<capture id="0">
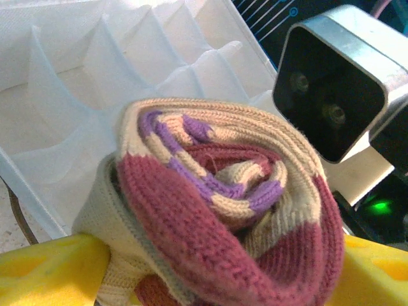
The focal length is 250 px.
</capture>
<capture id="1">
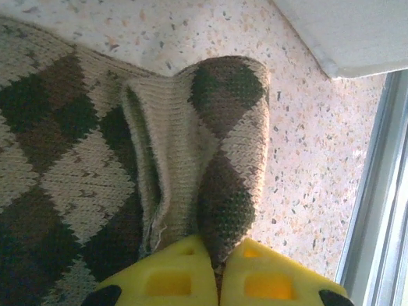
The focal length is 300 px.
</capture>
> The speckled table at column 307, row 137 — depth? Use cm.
It's 17.2 cm away.
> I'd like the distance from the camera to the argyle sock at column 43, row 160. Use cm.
8.6 cm from the camera.
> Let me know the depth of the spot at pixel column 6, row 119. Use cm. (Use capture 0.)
Maybe 23.0 cm.
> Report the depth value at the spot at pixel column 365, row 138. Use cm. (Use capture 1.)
It's roughly 21.4 cm from the lens.
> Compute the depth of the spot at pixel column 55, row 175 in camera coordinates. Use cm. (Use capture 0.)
Its depth is about 23.8 cm.
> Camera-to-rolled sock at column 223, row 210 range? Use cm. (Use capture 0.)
Roughly 5.8 cm from the viewpoint.
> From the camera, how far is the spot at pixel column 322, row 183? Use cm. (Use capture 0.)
7.0 cm from the camera.
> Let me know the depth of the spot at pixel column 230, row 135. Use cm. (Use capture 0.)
Its depth is about 7.9 cm.
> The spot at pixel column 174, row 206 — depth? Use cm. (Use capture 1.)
It's 9.3 cm away.
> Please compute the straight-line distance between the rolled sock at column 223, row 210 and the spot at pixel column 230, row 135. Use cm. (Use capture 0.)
Somewhere around 2.9 cm.
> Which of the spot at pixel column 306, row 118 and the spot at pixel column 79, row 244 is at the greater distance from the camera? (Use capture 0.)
The spot at pixel column 306, row 118 is further away.
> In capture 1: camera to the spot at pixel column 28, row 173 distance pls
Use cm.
It's 8.4 cm away.
